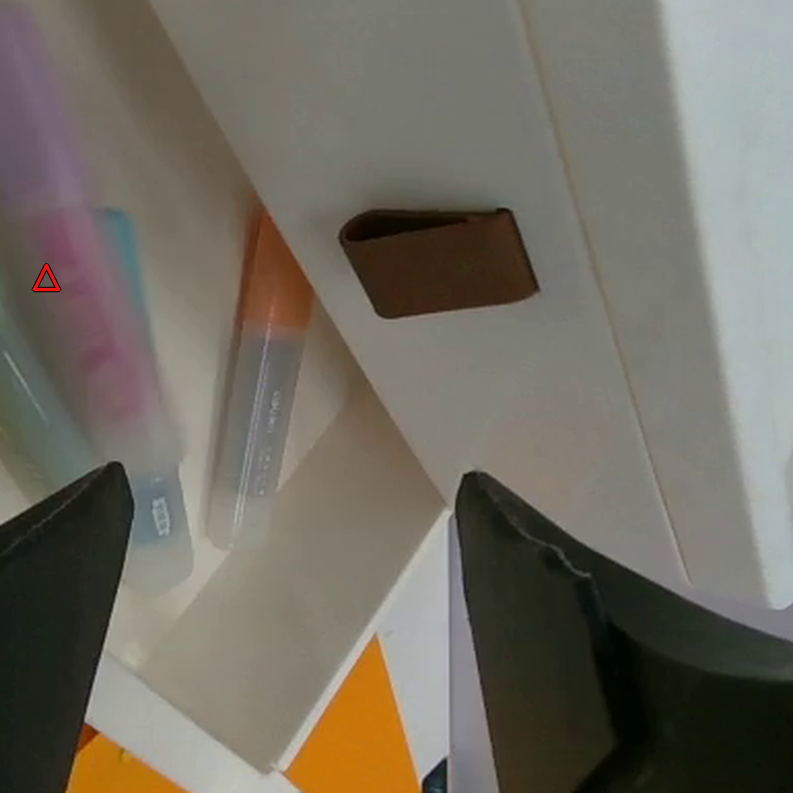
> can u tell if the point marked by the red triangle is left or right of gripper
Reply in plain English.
The side of the gripper that the point marked by the red triangle is on is the left.
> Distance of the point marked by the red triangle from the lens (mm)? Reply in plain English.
The point marked by the red triangle sits 203 mm from the camera.
